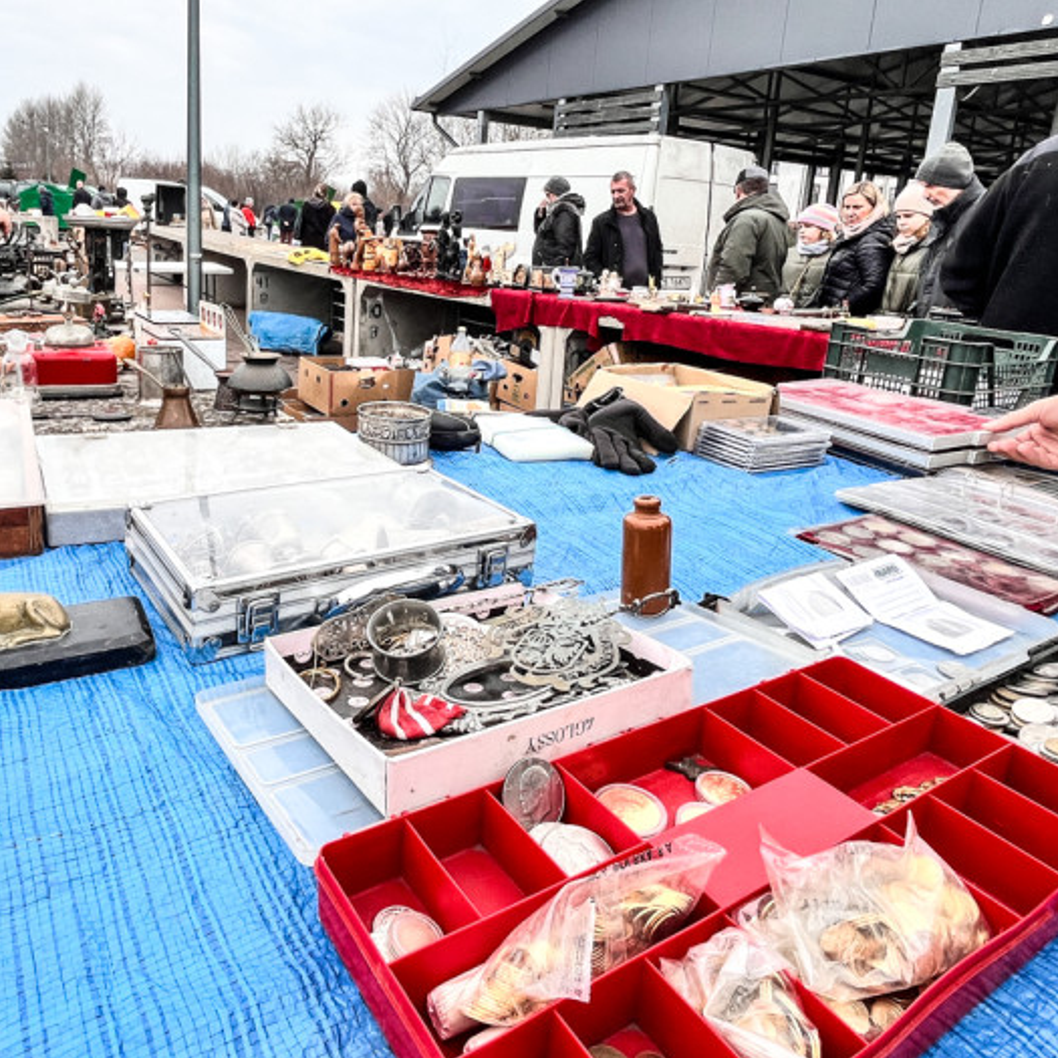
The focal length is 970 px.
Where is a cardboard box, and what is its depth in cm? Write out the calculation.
Position in the image: (486, 744)
Opposite edges: (309, 732), (690, 702)
Apparent size = √((690 - 309)² + (732 - 702)²) = 382 px
Physical size ≈ 26.2 cm
Distance from the camera = focal length · physical size / apparent size = 970 · 26.2 / 382 = 66.5 cm
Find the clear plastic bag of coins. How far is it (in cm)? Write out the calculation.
Position in the image: (579, 938)
Opposite edges: (434, 1026), (722, 849)
Apparent size = √((722 - 434)² + (1026 - 849)²) = 338 px
Physical size ≈ 17.9 cm
Distance from the camera = focal length · physical size / apparent size = 970 · 17.9 / 338 = 51.4 cm
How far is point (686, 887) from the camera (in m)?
0.559
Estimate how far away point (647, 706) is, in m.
0.727
